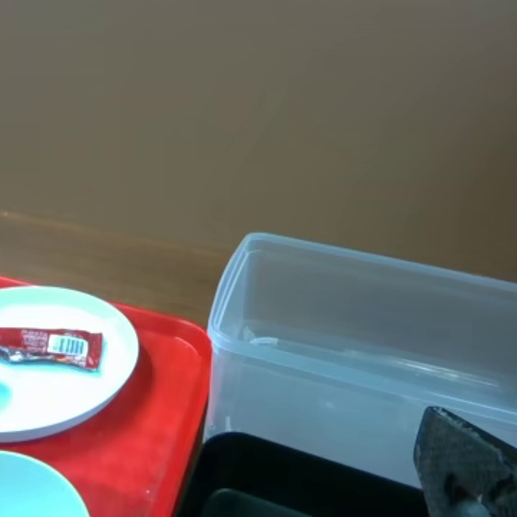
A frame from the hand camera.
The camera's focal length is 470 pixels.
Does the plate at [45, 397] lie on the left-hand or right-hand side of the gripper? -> left
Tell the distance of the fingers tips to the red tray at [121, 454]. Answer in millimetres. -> approx. 242 millimetres
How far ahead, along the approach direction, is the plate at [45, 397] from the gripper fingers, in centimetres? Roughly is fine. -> approx. 20 centimetres
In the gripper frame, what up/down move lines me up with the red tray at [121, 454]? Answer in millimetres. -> down: 178 millimetres
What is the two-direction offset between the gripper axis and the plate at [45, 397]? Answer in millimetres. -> left: 110 millimetres, then down: 166 millimetres
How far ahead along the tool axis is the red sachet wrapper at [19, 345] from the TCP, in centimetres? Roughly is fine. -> approx. 24 centimetres
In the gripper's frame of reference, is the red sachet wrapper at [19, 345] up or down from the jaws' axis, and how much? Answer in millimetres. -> down: 150 millimetres
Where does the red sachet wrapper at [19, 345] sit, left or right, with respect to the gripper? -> left
